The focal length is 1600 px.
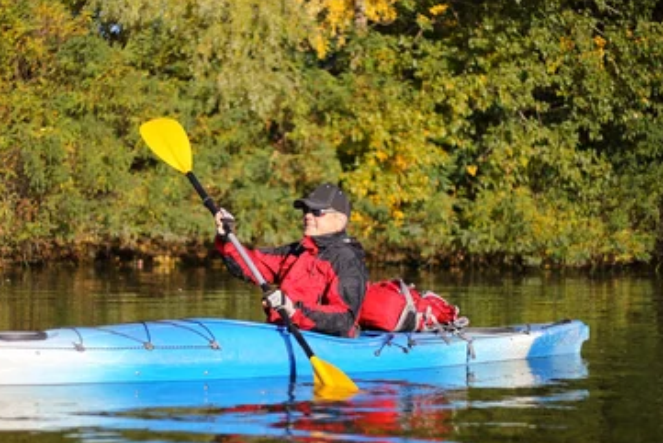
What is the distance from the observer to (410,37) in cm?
2454

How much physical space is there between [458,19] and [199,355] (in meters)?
15.6

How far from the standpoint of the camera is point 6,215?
21328 mm

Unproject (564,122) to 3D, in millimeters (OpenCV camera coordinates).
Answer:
(3479, -1480, 24069)

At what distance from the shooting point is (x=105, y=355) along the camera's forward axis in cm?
930

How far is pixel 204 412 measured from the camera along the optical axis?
851cm

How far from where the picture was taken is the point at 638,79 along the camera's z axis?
23502 mm

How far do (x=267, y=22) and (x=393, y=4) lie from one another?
11.0 ft

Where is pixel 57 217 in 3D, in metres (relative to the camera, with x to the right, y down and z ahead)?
(-3.77, -0.05, 21.96)

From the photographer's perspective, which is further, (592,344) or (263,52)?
(263,52)

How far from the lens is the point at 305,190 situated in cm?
2307

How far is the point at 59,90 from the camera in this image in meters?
22.8

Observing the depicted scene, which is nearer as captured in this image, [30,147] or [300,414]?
[300,414]

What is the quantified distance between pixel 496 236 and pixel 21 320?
1133cm

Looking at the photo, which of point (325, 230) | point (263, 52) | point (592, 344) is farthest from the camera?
point (263, 52)

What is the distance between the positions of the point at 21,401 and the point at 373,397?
6.83 ft

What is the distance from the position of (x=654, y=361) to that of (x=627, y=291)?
794cm

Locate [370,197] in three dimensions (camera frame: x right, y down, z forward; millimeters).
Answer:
(555, -344, 23135)

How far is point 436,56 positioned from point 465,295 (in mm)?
6419

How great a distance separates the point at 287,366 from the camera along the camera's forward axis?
32.6 ft

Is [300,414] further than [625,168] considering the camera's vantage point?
No

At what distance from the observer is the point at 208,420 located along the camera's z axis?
27.0 ft

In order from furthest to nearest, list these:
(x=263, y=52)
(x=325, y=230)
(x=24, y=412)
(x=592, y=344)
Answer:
(x=263, y=52), (x=592, y=344), (x=325, y=230), (x=24, y=412)
